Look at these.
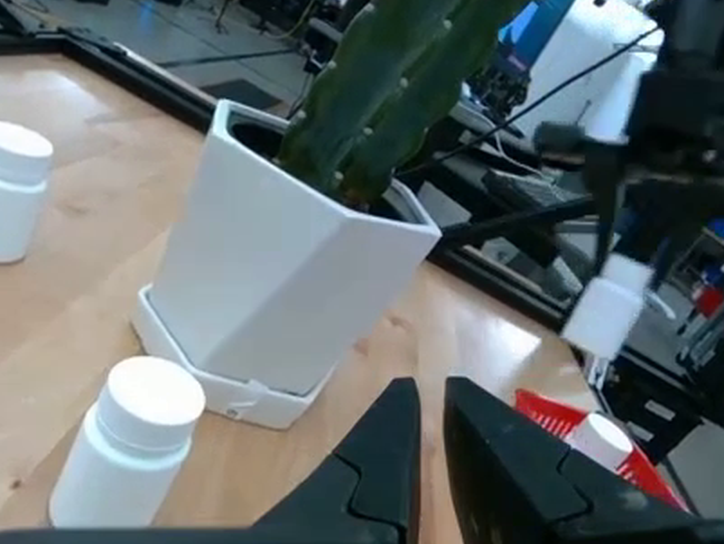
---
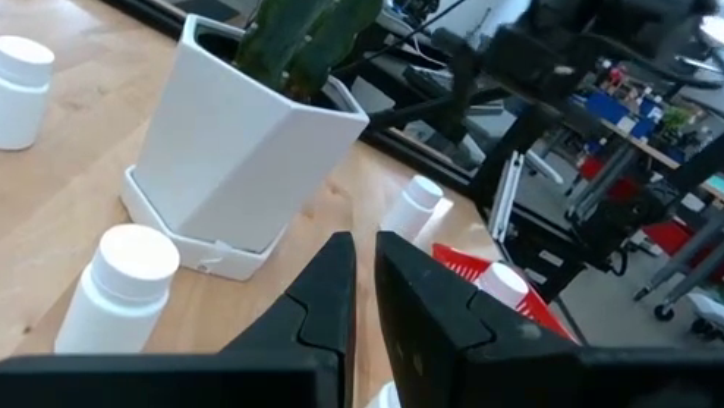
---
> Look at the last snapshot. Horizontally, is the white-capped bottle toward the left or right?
left
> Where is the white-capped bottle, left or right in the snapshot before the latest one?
left
